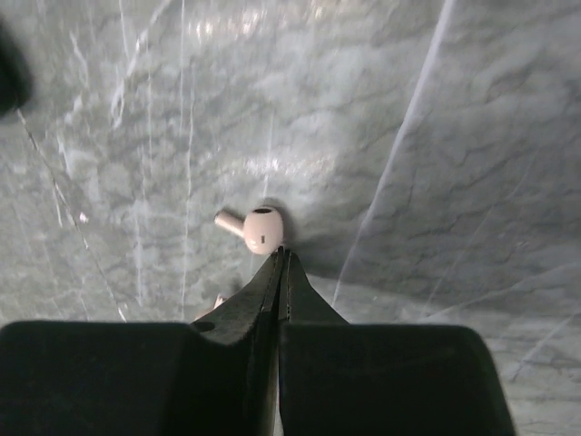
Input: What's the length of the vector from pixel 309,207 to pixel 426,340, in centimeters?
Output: 10.4
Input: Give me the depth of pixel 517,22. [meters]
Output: 0.087
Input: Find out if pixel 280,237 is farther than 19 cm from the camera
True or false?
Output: False
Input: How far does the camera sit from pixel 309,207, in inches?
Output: 5.3
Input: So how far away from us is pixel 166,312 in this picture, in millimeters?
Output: 204
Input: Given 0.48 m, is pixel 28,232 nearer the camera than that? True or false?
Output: True
